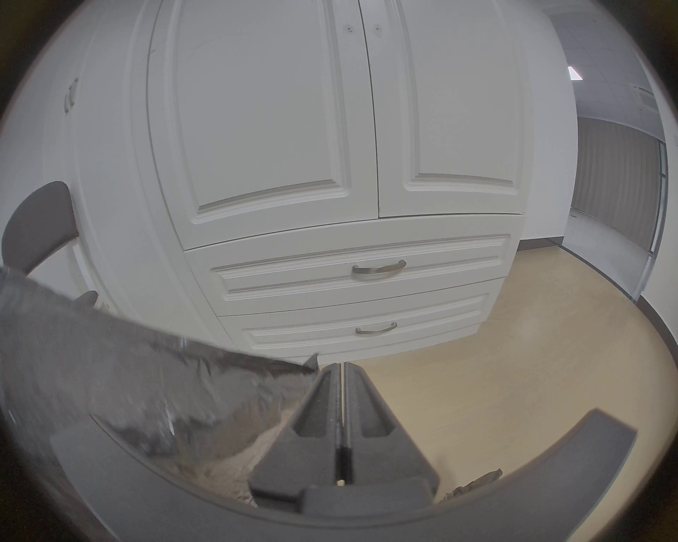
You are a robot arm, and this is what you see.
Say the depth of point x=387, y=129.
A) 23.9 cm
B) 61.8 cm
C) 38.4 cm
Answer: A) 23.9 cm
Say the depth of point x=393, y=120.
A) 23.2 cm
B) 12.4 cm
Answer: A) 23.2 cm
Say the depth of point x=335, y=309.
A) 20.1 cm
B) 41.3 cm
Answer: B) 41.3 cm
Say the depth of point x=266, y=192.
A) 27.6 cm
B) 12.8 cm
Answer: A) 27.6 cm
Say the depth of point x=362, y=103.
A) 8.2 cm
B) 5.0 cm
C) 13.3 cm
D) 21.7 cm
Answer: D) 21.7 cm
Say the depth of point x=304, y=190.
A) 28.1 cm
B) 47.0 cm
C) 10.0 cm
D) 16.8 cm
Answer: A) 28.1 cm
